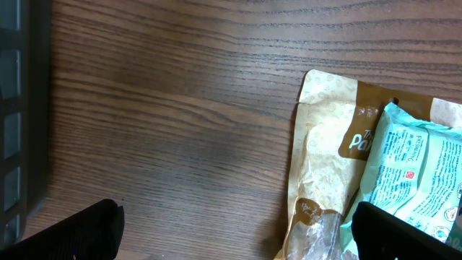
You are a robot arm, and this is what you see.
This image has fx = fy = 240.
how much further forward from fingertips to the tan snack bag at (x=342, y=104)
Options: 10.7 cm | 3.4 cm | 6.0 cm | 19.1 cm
10.7 cm
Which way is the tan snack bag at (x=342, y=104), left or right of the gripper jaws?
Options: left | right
right
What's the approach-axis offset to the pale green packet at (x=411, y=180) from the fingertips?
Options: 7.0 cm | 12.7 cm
7.0 cm
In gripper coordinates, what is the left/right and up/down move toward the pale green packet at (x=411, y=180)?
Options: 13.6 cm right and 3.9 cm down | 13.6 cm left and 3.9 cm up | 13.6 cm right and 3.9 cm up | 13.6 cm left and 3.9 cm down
13.6 cm right and 3.9 cm down
